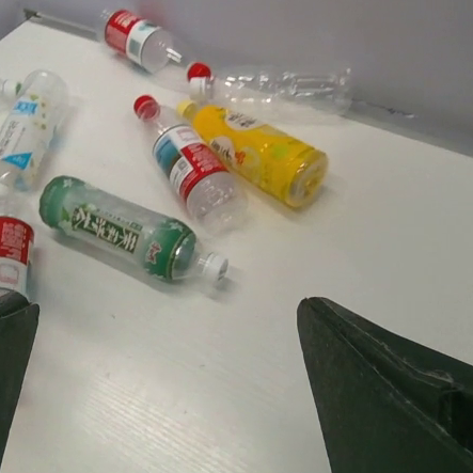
Q1. Would you mind estimating how wide the bottle at column 203, row 183 is?
A1. 5.7 cm

Q2. Give me the direct distance from the bottle at column 203, row 183 to the red cap at column 200, row 71.
A2. 22.6 cm

